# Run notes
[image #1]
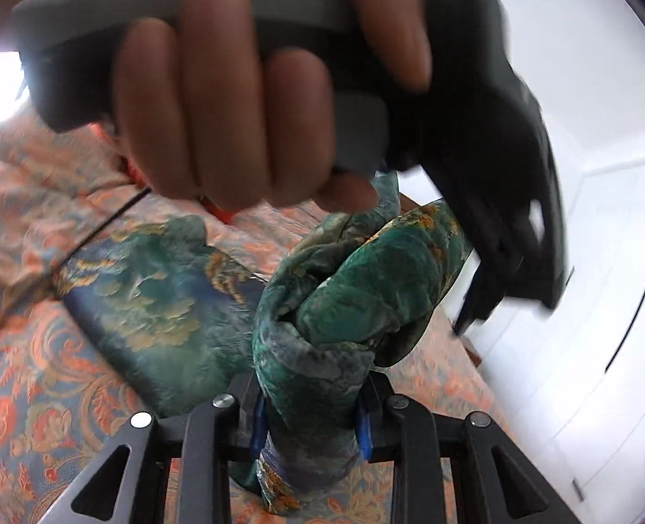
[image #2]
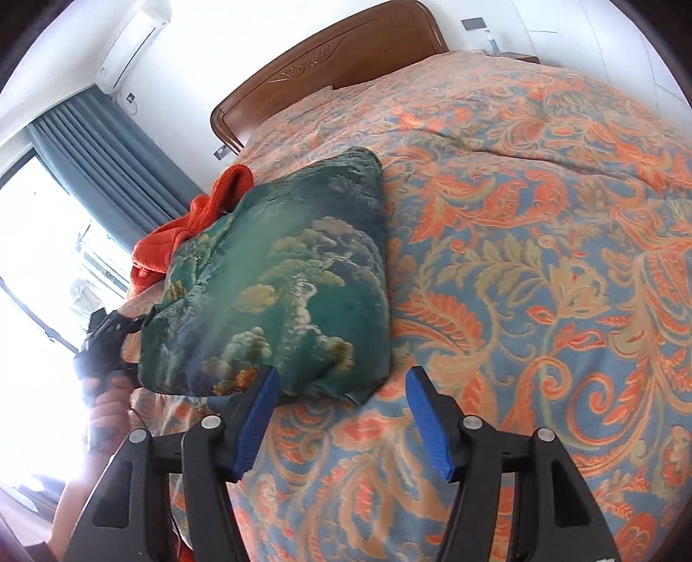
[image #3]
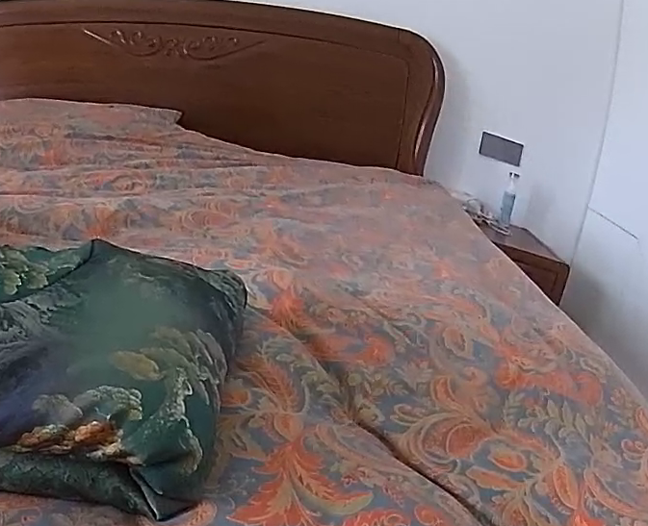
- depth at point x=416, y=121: 222.4 cm
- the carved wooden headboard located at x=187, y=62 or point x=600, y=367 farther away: The carved wooden headboard located at x=187, y=62
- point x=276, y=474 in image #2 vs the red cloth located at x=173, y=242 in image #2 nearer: Point x=276, y=474 in image #2
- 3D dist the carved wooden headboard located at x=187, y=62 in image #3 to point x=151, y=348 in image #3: 182.8 cm
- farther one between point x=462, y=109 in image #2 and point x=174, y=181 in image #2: Point x=174, y=181 in image #2
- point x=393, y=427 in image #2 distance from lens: 15.3 cm
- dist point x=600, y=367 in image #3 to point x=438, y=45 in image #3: 176.8 cm
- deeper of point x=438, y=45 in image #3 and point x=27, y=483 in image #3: Point x=438, y=45 in image #3
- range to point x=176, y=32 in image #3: 198.9 cm
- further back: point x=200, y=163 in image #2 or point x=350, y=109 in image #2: Point x=200, y=163 in image #2
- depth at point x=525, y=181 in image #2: 21.0 cm
